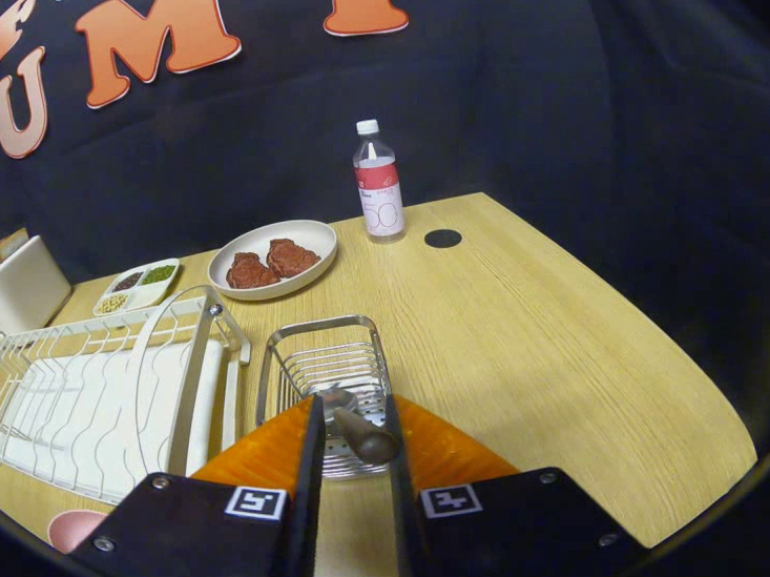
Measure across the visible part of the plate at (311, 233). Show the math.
True size ~ 19.3 cm
Opposite edges: (210, 279), (336, 243)
Size in the image = sqrt((336 - 210)**2 + (279 - 243)**2) = 131 px
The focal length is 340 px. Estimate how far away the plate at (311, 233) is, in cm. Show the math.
Distance = focal length * true size / size in the image = 340 * 19.3 / 131 = 50.1 cm
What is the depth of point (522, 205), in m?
0.655
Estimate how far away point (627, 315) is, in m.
0.255
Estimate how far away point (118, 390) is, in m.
0.273
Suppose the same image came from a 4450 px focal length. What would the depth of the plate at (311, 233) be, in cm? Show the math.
Distance = focal length * true size / size in the image = 4450 * 19.3 / 131 = 655.6 cm
